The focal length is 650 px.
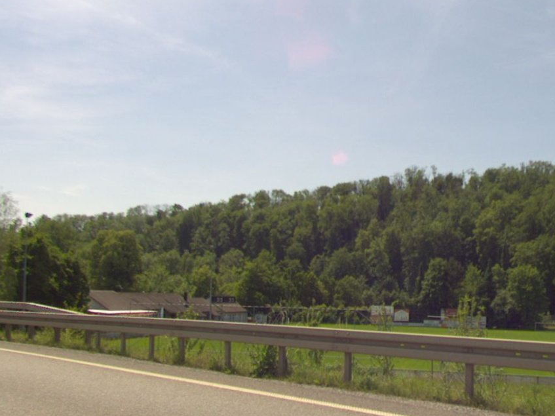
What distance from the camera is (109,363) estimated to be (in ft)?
38.9

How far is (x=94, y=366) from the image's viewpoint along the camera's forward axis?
11438 millimetres

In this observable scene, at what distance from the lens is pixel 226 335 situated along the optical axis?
1084cm

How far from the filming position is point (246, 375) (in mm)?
55625

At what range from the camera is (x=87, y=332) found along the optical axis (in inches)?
555

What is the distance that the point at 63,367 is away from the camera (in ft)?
38.0

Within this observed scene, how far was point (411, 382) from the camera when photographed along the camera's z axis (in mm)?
51293

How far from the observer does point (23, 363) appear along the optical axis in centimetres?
1218

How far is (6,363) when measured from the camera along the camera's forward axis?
12.4 m
